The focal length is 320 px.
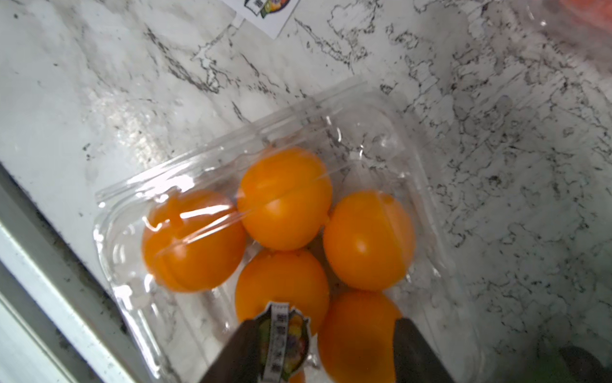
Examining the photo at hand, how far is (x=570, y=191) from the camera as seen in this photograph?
0.139 m

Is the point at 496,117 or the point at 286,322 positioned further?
the point at 496,117

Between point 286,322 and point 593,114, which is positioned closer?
point 286,322

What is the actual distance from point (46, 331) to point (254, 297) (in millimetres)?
95

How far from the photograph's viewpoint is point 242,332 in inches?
3.57

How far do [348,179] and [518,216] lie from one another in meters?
0.079

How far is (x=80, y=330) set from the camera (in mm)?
140

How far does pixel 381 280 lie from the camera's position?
112 millimetres

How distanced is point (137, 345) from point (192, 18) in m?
0.125

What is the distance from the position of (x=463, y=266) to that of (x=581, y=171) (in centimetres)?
6.7

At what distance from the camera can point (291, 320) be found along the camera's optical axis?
10.1 centimetres

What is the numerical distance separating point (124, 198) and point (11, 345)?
68 mm

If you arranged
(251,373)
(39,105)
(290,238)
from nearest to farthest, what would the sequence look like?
(251,373) → (290,238) → (39,105)

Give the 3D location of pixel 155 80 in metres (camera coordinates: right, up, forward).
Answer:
(-0.059, 0.041, 0.128)

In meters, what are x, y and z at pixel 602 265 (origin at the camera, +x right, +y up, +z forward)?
(0.138, -0.032, 0.144)

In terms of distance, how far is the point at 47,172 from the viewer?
131 millimetres

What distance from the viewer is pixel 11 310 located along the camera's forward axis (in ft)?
0.456

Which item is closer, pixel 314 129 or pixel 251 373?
pixel 251 373

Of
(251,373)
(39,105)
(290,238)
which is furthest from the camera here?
(39,105)

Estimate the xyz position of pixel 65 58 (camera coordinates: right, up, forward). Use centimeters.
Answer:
(-9.2, 4.8, 12.6)

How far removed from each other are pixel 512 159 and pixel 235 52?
12.6 cm

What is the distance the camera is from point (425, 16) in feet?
0.414

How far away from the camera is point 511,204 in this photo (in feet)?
0.457
